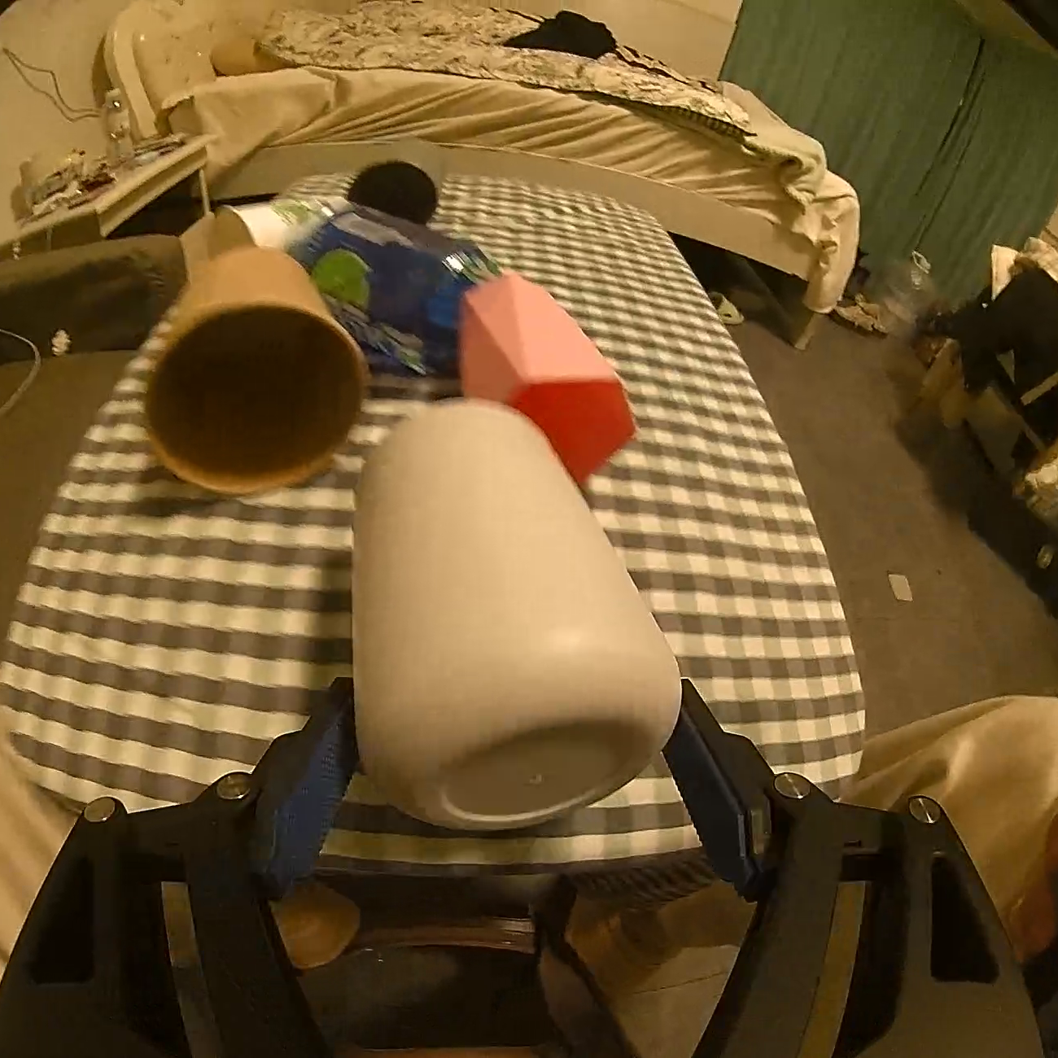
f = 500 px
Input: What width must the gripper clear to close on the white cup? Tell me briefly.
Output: It measures about 61mm.
